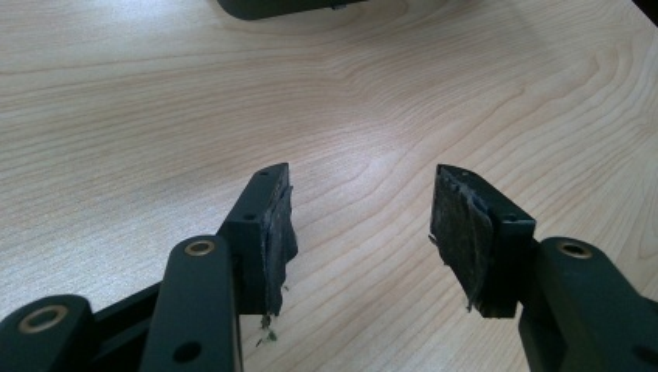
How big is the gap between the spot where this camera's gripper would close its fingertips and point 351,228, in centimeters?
3.7

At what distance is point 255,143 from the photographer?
0.14 meters

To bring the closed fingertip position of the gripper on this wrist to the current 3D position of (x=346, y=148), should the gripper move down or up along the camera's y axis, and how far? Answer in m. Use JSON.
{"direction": "up", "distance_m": 0.020}

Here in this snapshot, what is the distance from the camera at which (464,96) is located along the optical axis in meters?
0.21

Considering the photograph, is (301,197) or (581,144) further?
(581,144)

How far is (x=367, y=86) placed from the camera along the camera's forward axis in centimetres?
18.4

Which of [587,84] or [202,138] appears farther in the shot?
[587,84]

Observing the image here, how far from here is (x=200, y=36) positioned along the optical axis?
0.520ft

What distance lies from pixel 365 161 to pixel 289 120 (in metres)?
0.04

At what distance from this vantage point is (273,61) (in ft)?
0.55

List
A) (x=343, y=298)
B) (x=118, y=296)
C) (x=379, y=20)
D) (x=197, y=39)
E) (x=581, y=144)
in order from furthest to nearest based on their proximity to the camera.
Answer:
(x=581, y=144), (x=379, y=20), (x=197, y=39), (x=343, y=298), (x=118, y=296)

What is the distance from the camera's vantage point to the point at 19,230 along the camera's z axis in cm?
10.3

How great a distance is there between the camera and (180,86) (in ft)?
0.47

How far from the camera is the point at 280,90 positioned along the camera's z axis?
6.38 inches

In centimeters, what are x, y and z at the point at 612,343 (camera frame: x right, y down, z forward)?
(3.9, 2.2, 4.7)

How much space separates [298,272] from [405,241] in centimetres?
5.2

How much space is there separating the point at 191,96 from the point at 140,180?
4.3 centimetres

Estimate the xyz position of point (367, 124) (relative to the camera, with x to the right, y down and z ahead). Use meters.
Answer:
(0.019, -0.031, 0.173)

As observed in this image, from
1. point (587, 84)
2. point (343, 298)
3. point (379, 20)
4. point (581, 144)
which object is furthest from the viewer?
point (587, 84)

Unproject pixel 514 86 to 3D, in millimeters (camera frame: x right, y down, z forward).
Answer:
(132, -71, 238)

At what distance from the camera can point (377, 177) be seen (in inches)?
6.34

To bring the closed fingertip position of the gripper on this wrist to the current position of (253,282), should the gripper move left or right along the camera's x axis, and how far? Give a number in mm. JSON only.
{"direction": "left", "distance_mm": 27}

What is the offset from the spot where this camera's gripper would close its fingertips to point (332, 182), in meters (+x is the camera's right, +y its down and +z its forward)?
(-0.008, -0.004, 0.039)

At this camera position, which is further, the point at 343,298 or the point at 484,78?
the point at 484,78

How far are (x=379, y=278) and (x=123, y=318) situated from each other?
0.10 meters

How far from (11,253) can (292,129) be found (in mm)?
106
